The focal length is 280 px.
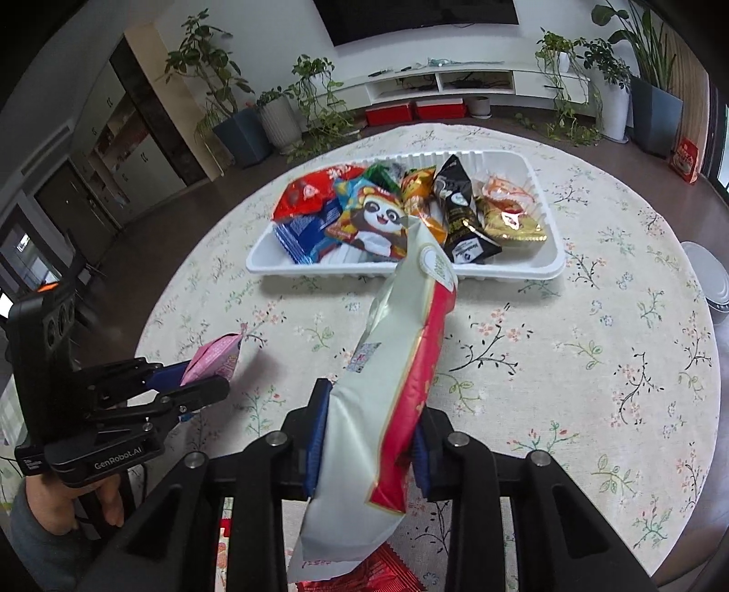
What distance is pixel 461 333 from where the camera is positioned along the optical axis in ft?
0.607

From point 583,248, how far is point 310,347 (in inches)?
9.98

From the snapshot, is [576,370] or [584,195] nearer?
[576,370]

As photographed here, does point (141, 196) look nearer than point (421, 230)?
No

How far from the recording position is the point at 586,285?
6.71 inches

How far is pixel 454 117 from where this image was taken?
5.034 feet

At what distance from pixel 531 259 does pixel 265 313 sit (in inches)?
9.43

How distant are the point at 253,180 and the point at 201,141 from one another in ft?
3.627

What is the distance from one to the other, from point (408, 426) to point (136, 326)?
204.3 cm

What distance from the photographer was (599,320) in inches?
5.98

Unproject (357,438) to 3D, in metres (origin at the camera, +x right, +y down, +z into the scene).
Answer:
(-0.003, 0.040, 0.085)

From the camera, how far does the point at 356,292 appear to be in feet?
0.765

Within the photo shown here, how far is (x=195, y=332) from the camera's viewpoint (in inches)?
10.76

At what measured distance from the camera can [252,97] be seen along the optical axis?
1.672 m

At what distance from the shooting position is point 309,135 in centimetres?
192.0

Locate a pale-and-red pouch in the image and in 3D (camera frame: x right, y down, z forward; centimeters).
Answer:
(392, 364), at (0.9, 1.7, 9.6)

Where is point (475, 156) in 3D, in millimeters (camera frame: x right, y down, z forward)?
(127, -185, 268)

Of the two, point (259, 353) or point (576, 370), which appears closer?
point (576, 370)

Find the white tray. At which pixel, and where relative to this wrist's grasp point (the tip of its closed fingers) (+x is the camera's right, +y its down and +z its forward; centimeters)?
(506, 273), offset (9.1, -6.5, 3.7)
